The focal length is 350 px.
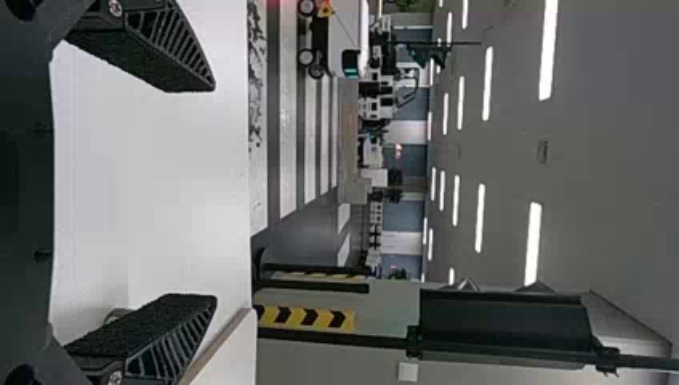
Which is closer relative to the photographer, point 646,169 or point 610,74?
point 646,169

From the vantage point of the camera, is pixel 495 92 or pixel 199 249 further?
pixel 495 92

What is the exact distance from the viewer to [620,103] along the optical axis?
2581 mm

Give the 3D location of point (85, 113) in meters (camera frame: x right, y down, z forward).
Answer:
(-0.229, -0.069, 0.305)

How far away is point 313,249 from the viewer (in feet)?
15.46

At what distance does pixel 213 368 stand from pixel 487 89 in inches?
258.31

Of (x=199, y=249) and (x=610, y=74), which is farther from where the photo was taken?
(x=610, y=74)

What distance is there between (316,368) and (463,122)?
22.407 ft

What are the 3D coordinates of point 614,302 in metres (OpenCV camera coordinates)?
(2.003, 0.829, 2.564)

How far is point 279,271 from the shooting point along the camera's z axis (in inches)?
115.43

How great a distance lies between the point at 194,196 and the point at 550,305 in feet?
5.25

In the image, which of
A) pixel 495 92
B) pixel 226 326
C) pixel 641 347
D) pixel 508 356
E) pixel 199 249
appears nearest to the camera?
pixel 199 249

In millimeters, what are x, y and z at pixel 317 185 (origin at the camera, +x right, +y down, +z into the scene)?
(-377, -79, 4868)

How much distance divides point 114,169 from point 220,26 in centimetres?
30.5

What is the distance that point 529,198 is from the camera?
4207 millimetres

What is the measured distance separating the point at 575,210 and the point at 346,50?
2.67 meters

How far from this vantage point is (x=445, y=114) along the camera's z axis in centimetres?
1047.5

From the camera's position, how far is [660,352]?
2054 millimetres

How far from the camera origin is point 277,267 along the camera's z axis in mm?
2772

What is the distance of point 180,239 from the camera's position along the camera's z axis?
44.7 cm

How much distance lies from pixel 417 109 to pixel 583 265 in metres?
9.23

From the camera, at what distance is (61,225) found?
0.28 metres

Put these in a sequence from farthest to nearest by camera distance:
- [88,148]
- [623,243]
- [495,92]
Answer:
[495,92]
[623,243]
[88,148]
